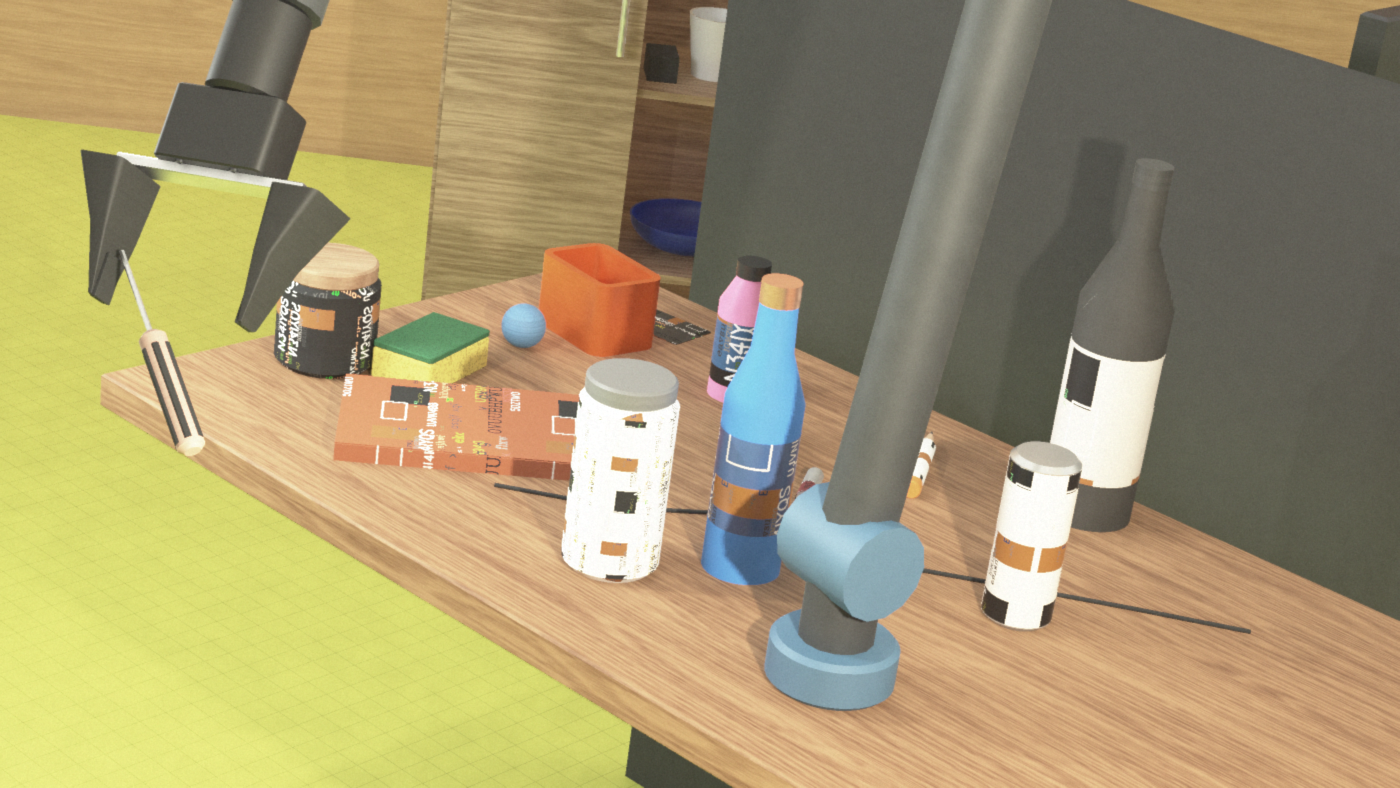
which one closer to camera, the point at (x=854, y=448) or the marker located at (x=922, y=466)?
That would be the point at (x=854, y=448).

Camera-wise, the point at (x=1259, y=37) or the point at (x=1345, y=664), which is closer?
The point at (x=1345, y=664), I think.

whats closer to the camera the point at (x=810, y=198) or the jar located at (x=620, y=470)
The nearer one is the jar located at (x=620, y=470).

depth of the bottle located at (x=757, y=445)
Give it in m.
Its depth is about 1.8m.

